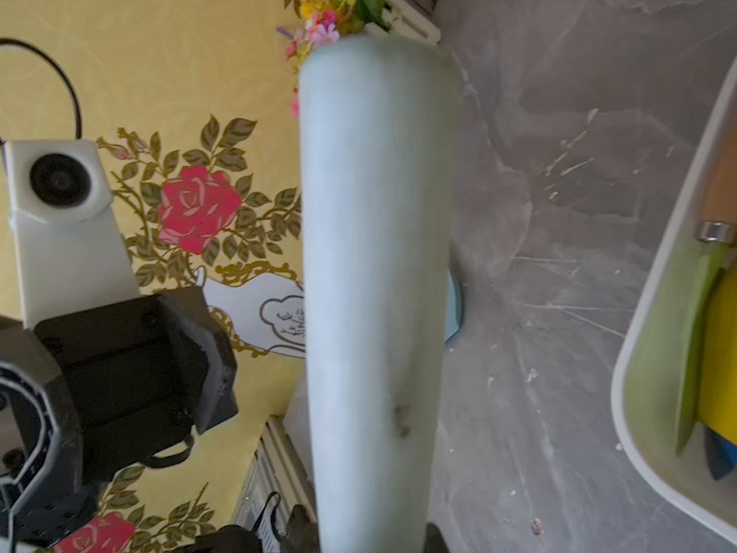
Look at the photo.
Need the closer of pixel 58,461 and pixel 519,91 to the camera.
Pixel 58,461
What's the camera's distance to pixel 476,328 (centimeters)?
Approx. 40.9cm
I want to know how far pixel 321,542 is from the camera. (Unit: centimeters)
Approx. 7.6cm
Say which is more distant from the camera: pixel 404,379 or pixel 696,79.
Pixel 696,79
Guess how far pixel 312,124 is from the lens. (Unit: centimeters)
Approx. 6.1cm
